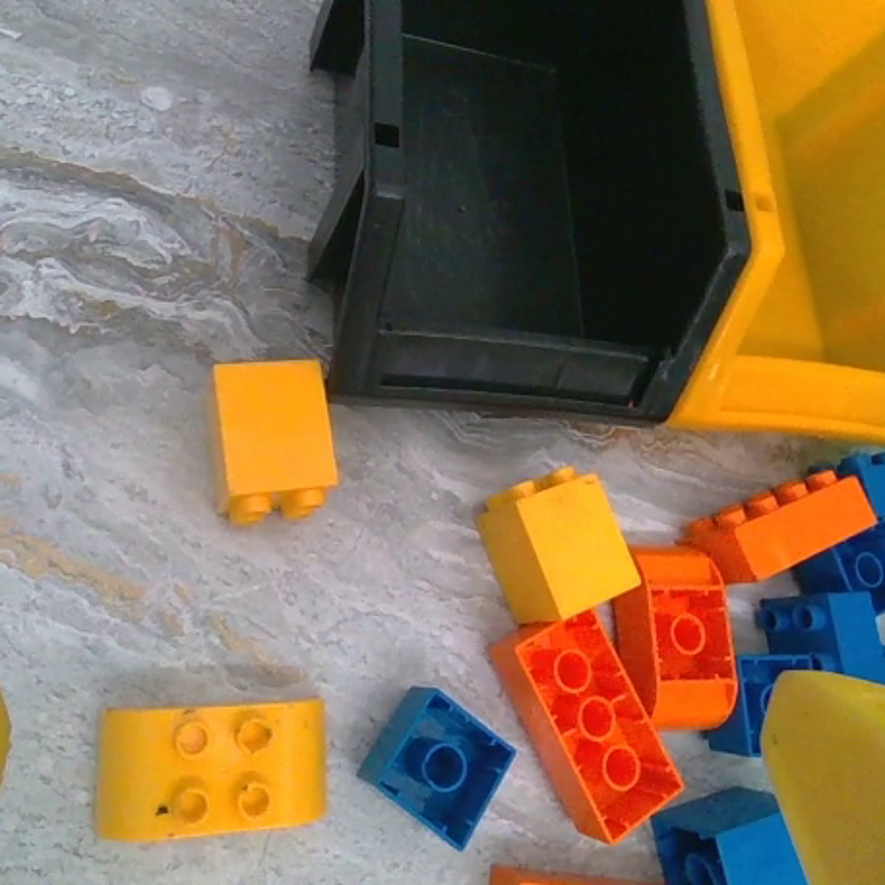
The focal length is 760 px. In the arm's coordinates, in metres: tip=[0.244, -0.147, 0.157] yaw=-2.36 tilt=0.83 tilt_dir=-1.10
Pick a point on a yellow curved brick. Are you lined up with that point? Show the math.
Yellow curved brick: pixel (210, 767)
Where the gripper would land if it went straight down: (236, 701)
Error right in the image ≈ -0.006 m
Error up in the image ≈ -0.016 m
Image right, in the arm's axes = (cos(yaw), sin(yaw)) = (cos(-2.36), sin(-2.36)) = (-0.710, -0.704)
Image up, in the arm's axes = (-sin(yaw), cos(yaw)) = (0.704, -0.710)
Move = error right × image right + error up × image up = -0.006 × (-0.710, -0.704) + (-0.016) × (0.704, -0.710) = (-0.007, 0.016) m
Goal = tip + move = (0.244, -0.147) + (-0.007, 0.016) = (0.237, -0.131) m
Length of the move = √((-0.007)² + 0.016²) = 0.017 m
Lined up (within 0.02 m)? 0.017 < 0.02, so yes
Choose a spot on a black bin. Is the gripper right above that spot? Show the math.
Black bin: pixel (519, 370)
Where the gripper would land if it went straight down: (236, 701)
Error right in the image ≈ 0.080 m
Error up in the image ≈ 0.099 m
Image right, in the arm's axes = (cos(yaw), sin(yaw)) = (cos(-2.36), sin(-2.36)) = (-0.710, -0.704)
Image up, in the arm's axes = (-sin(yaw), cos(yaw)) = (0.704, -0.710)
Move = error right × image right + error up × image up = 0.080 × (-0.710, -0.704) + 0.099 × (0.704, -0.710) = (0.013, -0.127) m
Goal = tip + move = (0.244, -0.147) + (0.013, -0.127) = (0.257, -0.274) m
Length of the move = √(0.013² + (-0.127)²) = 0.128 m
Lined up (within 0.02 m)? 0.128 ≥ 0.02, so no
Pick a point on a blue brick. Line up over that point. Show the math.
Blue brick: pixel (436, 763)
Where the gripper would land if it went straight down: (236, 701)
Error right in the image ≈ 0.060 m
Error up in the image ≈ -0.017 m
Image right, in the arm's axes = (cos(yaw), sin(yaw)) = (cos(-2.36), sin(-2.36)) = (-0.710, -0.704)
Image up, in the arm's axes = (-sin(yaw), cos(yaw)) = (0.704, -0.710)
Move = error right × image right + error up × image up = 0.060 × (-0.710, -0.704) + (-0.017) × (0.704, -0.710) = (-0.055, -0.030) m
Goal = tip + move = (0.244, -0.147) + (-0.055, -0.030) = (0.189, -0.177) m
Length of the move = √((-0.055)² + (-0.030)²) = 0.063 m
Lined up before the move (within 0.02 m)? 0.063 ≥ 0.02, so no
